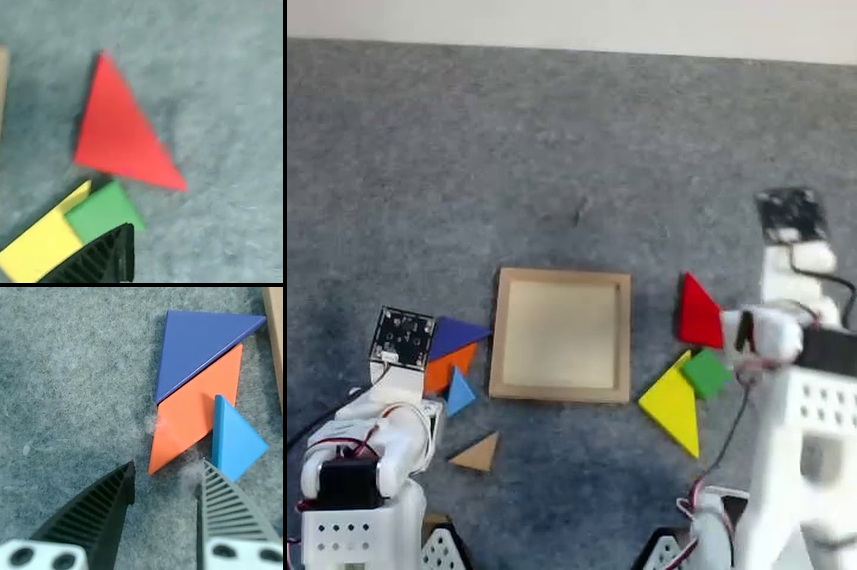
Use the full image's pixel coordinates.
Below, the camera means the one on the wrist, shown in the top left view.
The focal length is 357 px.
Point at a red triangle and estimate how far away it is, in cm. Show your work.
Position in the image: (119, 135)
Edges: (75, 162), (148, 118)
Size in the image = √((148 − 75)² + (162 − 118)²) = 85 px
Physical size ≈ 5.1 cm
Depth = focal length × physical size ÷ size in the image = 357 × 5.1 ÷ 85 = 21.4 cm
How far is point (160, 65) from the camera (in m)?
0.221
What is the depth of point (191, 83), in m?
0.223
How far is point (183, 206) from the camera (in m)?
0.219
